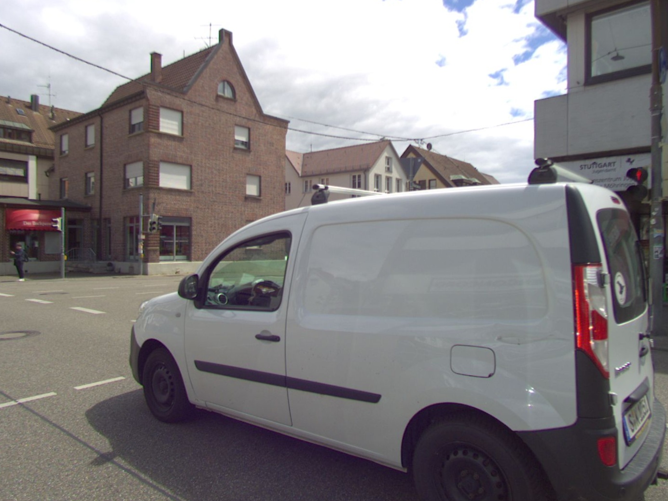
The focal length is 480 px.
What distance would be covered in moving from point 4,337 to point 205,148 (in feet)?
70.2

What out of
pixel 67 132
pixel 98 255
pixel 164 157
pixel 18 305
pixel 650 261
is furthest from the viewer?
pixel 67 132

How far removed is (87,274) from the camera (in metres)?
26.6

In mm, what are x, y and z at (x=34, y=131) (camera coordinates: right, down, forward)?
(-27790, -10704, 42510)

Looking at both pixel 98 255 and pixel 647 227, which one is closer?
pixel 647 227

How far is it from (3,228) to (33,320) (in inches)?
792

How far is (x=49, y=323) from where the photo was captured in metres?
9.25

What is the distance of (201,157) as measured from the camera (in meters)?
27.6

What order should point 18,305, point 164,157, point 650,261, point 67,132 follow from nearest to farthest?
point 650,261 → point 18,305 → point 164,157 → point 67,132

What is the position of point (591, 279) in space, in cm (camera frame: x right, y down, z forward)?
(107, 11, 210)

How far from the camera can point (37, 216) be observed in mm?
26121

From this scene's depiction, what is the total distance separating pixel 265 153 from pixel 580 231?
101 feet

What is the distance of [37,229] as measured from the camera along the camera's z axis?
25.9m

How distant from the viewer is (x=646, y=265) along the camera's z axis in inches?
79.1

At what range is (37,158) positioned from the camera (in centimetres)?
4064

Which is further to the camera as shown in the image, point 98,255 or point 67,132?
point 67,132

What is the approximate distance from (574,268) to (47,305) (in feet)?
43.0

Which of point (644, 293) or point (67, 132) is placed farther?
point (67, 132)

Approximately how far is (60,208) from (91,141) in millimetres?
4680

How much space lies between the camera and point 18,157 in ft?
129

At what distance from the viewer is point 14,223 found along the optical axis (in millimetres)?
25329

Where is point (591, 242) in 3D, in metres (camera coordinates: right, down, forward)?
(1.10, -0.04, 2.15)

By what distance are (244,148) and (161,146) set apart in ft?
21.4
